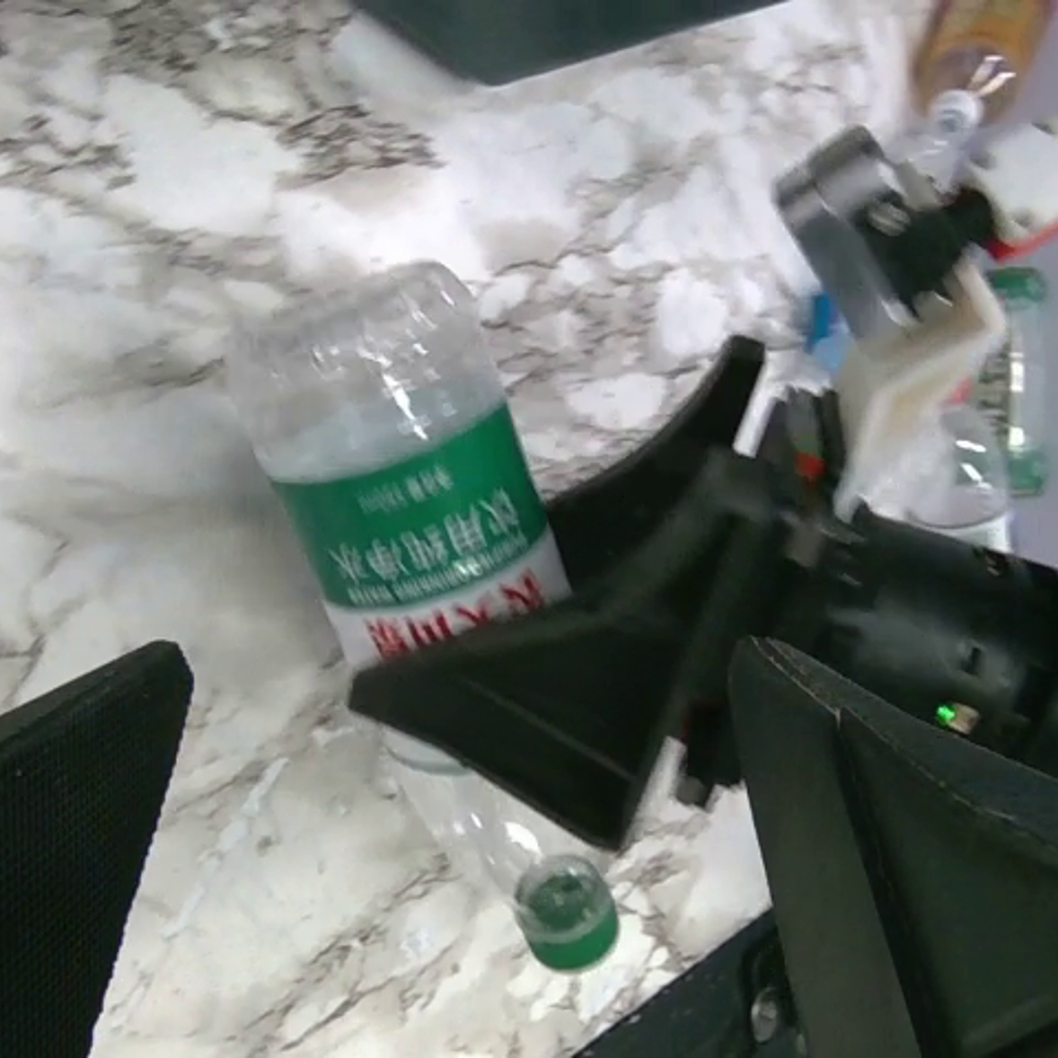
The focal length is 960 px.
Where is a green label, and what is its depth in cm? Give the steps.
Pixel: (419, 527)
Endpoints: (311, 555), (530, 482)
Apparent span = √((530 − 311)² + (555 − 482)²) = 231 px
Physical span ≈ 5.7 cm
Depth = focal length × physical span / apparent span = 960 × 5.7 / 231 = 23.7 cm
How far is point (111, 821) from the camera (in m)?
0.120
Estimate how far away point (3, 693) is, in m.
0.247
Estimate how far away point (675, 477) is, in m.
0.268
